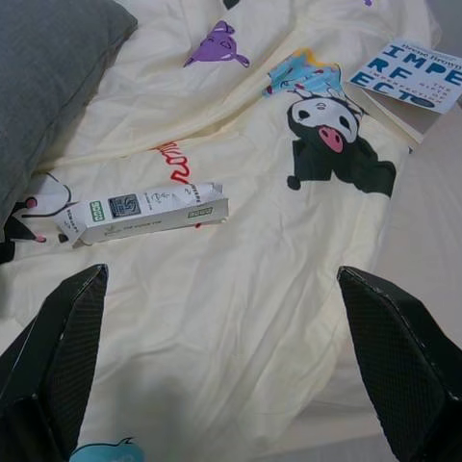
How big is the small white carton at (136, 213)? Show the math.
Actual size ≈ 14.6 cm
Endpoints: (59, 227), (225, 197)
Apparent size = √((225 - 59)² + (227 - 197)²) = 169 px
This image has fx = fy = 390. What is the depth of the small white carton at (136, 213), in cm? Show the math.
Depth = focal length × actual size / apparent size = 390 × 14.6 / 169 = 33.7 cm
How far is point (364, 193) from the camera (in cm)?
46.4
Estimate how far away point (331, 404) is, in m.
0.408
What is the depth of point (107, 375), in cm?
30.0
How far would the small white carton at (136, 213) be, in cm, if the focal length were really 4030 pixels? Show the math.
Depth = focal length × actual size / apparent size = 4030 × 14.6 / 169 = 348.2 cm
